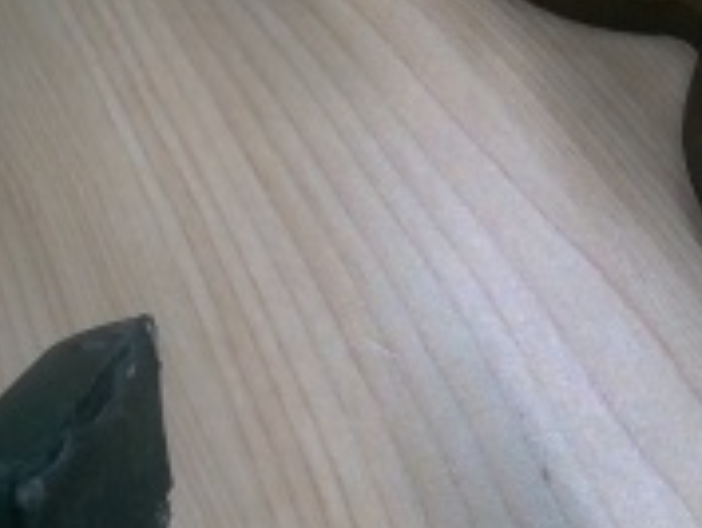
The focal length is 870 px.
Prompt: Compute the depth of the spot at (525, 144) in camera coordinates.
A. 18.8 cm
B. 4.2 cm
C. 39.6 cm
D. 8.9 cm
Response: A. 18.8 cm

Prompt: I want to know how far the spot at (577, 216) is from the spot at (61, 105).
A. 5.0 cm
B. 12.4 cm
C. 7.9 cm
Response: B. 12.4 cm

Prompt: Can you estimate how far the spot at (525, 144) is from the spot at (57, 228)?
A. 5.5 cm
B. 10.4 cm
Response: B. 10.4 cm

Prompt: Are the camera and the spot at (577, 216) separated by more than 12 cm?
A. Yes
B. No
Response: A. Yes

